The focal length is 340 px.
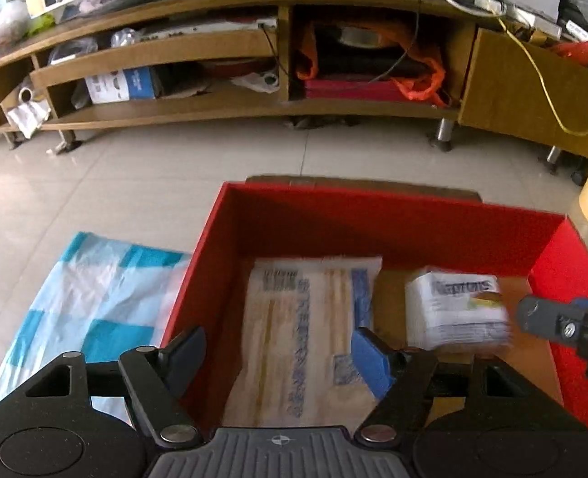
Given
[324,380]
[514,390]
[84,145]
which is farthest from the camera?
[84,145]

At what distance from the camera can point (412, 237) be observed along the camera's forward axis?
244 mm

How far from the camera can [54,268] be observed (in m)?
0.258

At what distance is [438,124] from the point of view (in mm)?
785

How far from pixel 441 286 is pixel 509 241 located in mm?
78

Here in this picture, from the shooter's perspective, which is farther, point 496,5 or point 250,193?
point 496,5

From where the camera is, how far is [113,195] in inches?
28.58

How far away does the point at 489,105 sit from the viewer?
0.622 m

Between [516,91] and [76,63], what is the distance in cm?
102.3

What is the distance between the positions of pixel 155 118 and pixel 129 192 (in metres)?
0.193

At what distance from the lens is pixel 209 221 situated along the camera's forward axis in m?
0.204

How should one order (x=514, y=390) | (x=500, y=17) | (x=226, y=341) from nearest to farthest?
(x=514, y=390)
(x=226, y=341)
(x=500, y=17)

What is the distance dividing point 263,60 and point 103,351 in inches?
31.71

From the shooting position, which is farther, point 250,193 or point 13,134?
point 13,134

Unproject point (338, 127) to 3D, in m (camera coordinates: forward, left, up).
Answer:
(0.871, -0.118, 0.298)

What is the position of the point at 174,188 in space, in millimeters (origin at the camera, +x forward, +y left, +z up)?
(730, 269, 116)

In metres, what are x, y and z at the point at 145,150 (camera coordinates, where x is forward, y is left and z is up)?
(0.839, 0.399, 0.243)

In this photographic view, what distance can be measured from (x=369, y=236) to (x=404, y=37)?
2.039 ft

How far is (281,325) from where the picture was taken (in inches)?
8.06

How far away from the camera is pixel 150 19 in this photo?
0.619 m

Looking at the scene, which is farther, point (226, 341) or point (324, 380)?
point (226, 341)

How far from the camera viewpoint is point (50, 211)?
0.706 metres
